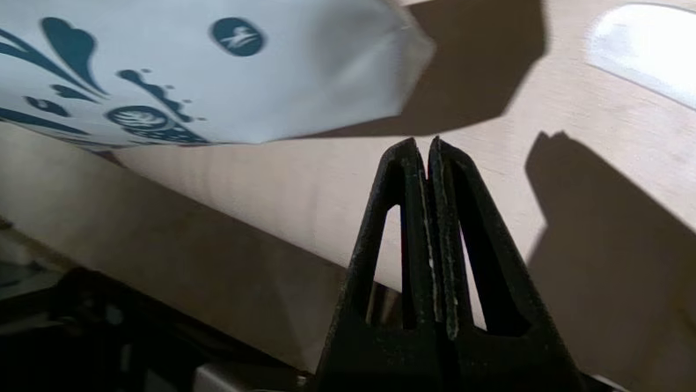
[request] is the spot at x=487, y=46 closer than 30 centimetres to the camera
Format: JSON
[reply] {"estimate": true}
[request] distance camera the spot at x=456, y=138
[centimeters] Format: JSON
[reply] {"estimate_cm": 20.4}
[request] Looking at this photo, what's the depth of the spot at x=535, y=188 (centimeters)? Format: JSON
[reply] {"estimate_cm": 18.8}
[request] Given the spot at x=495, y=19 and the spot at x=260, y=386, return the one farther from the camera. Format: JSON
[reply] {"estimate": "spot at x=260, y=386"}
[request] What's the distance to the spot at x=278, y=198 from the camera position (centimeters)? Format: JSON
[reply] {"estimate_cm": 26.8}
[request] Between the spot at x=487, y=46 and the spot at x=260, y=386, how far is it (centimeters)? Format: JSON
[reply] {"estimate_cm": 34.5}
